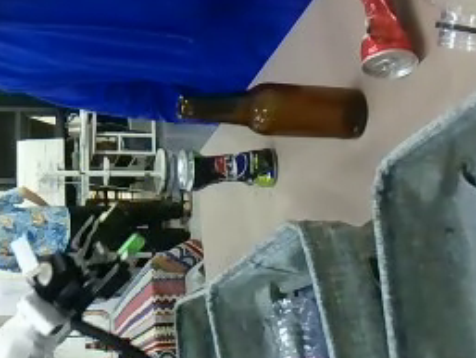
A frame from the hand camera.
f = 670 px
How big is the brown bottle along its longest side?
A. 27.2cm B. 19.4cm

B

